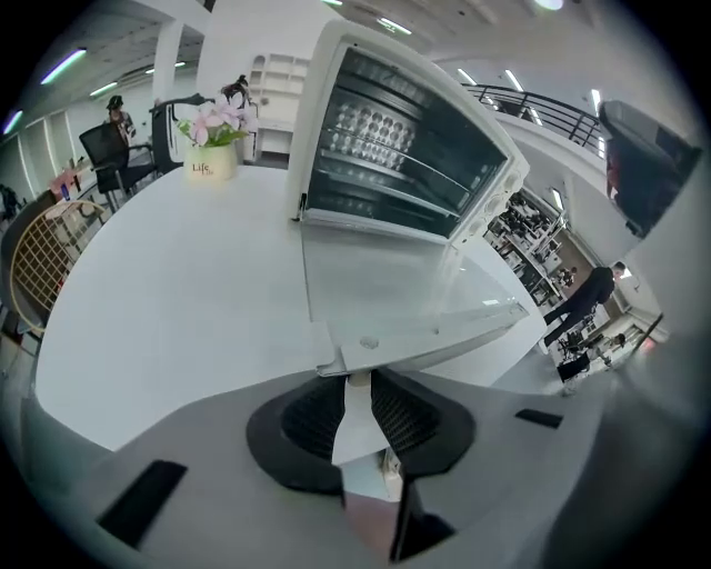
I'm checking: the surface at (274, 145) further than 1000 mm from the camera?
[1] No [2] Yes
2

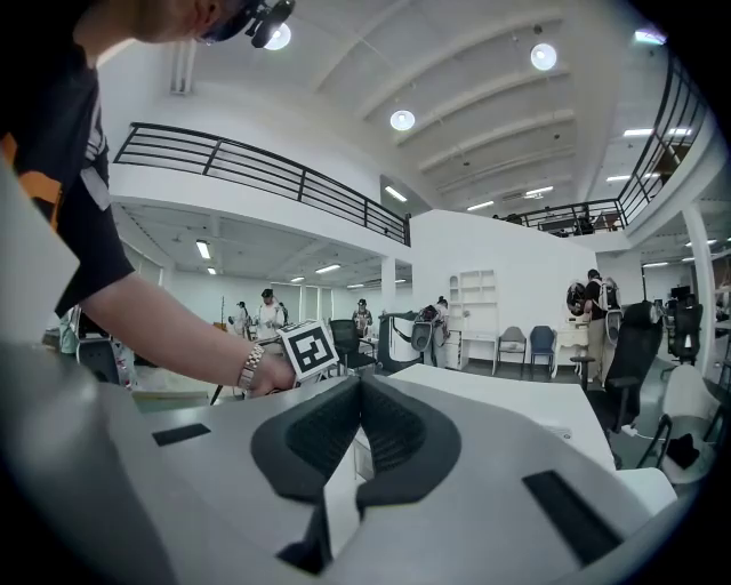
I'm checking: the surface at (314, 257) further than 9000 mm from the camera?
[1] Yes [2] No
2

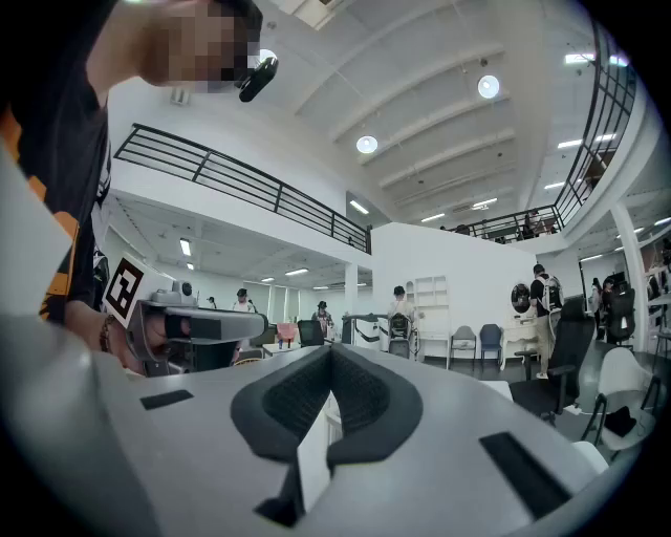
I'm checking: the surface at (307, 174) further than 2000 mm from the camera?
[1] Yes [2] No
1

